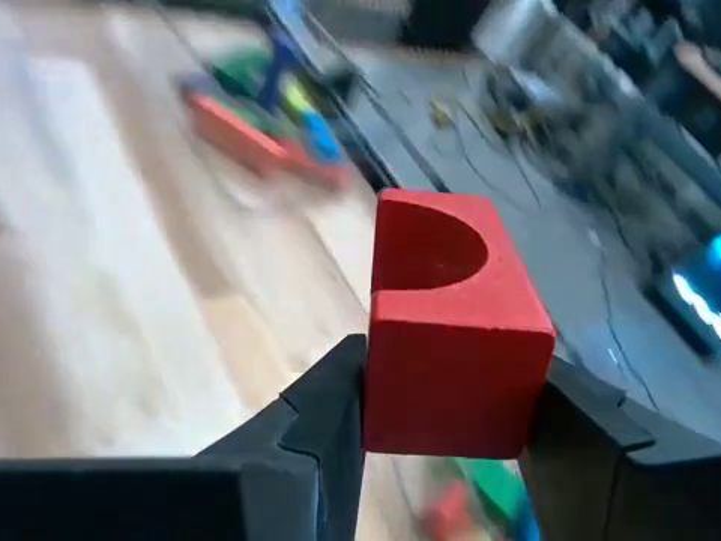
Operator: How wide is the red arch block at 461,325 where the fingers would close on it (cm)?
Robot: 2.9 centimeters.
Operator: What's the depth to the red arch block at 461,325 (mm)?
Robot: 77 millimeters.
